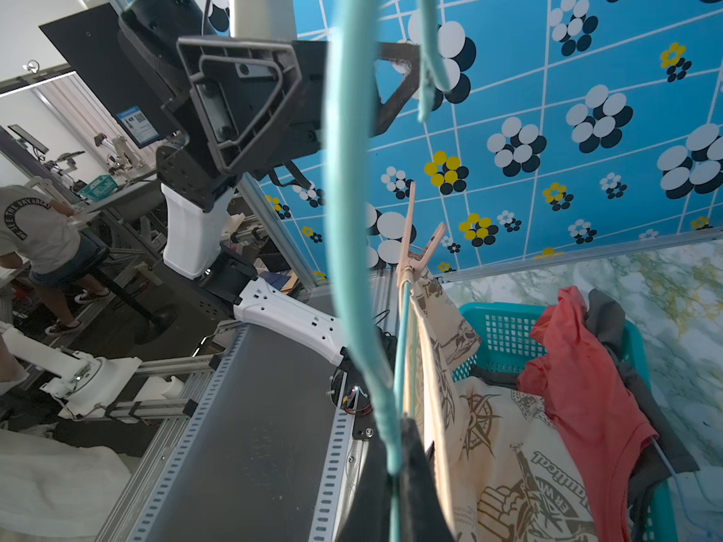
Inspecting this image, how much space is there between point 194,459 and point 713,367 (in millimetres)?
918

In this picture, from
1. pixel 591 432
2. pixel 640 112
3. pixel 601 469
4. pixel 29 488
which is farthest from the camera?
pixel 29 488

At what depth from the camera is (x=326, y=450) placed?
0.554 metres

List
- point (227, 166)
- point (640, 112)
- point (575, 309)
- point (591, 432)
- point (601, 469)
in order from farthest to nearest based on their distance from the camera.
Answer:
point (640, 112) → point (575, 309) → point (591, 432) → point (601, 469) → point (227, 166)

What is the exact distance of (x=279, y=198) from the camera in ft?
2.480

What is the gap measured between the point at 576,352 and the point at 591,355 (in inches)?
0.79

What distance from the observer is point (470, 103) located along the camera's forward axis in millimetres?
541

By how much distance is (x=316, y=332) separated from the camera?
1.647 feet

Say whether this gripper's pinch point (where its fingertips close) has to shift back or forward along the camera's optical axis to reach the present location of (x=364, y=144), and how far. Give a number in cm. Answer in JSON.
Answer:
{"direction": "back", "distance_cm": 3.9}

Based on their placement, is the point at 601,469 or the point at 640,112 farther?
the point at 640,112

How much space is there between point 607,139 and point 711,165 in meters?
0.212

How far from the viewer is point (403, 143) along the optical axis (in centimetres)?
61.1

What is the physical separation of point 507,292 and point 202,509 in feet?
2.295

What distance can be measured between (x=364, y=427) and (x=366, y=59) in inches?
22.78

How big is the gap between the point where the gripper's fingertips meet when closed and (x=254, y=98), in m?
0.173

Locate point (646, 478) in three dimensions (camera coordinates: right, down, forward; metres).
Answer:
(0.302, 0.206, 0.303)

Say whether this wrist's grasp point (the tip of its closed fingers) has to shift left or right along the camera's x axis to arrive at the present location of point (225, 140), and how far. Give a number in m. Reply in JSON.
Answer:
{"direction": "left", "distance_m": 0.087}

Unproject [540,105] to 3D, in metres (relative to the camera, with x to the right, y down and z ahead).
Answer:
(0.326, -0.282, 0.522)

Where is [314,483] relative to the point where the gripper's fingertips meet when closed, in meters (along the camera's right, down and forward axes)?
(-0.085, 0.287, 0.429)

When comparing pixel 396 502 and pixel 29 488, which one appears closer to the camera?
pixel 396 502

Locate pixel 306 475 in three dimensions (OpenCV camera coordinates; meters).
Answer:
(-0.092, 0.331, 0.538)

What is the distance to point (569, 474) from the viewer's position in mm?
306

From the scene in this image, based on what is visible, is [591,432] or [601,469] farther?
[591,432]

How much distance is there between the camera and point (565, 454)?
32.2 centimetres

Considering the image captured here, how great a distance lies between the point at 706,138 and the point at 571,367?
498 millimetres

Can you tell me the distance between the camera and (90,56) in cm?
61.8

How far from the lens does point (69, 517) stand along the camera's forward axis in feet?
2.255
